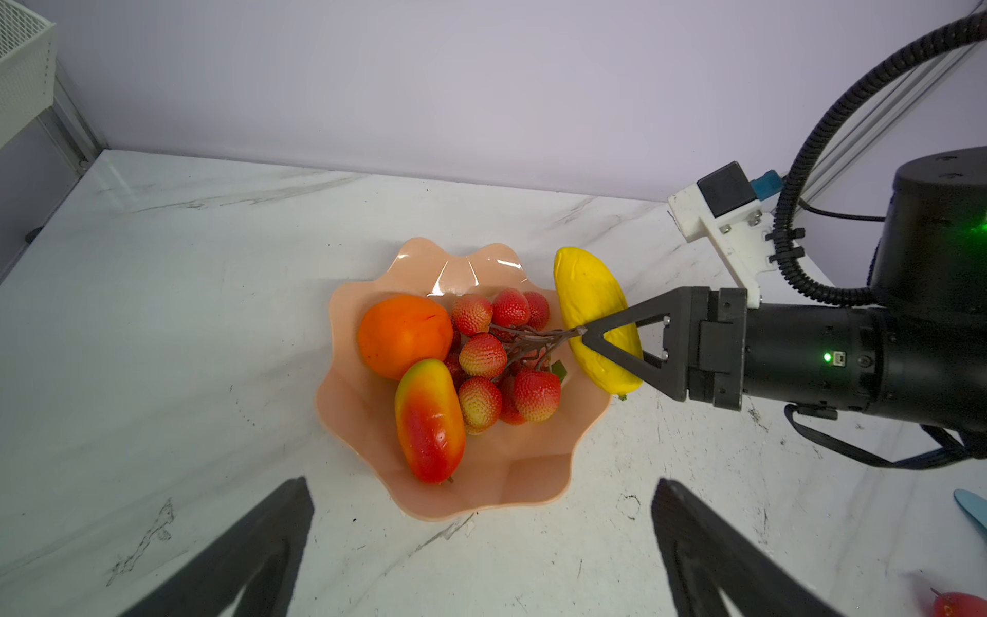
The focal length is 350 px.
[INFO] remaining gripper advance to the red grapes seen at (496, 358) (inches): 7
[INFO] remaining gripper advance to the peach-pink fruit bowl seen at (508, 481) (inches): 5
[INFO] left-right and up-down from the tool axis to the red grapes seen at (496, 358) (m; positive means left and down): -0.01, 0.08
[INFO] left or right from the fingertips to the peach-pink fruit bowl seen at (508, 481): right
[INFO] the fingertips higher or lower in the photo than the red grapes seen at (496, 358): lower
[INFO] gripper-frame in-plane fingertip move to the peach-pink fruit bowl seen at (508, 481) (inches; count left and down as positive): -1, 6
